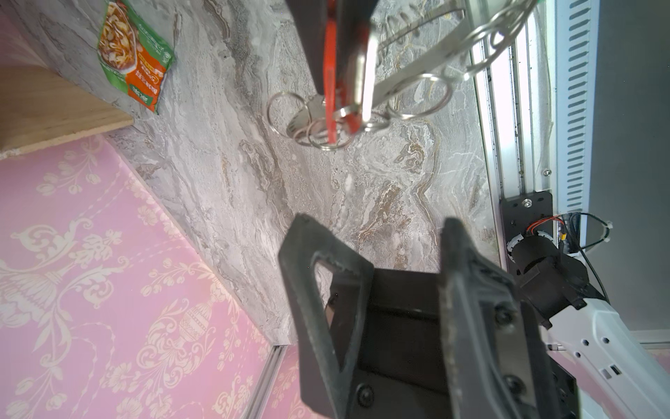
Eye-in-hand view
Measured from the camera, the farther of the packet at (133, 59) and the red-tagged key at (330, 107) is the packet.
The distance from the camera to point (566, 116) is 0.327 m.
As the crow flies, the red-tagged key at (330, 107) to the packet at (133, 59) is 0.529 m.
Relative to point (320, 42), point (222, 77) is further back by 0.339 m.
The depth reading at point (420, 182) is 0.420 m.
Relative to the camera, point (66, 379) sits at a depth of 0.420 m.
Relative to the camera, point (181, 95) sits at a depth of 0.439 m.
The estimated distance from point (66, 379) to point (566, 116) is 0.902 m.
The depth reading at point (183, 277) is 0.639 m.
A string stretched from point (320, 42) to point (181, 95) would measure 0.493 m.
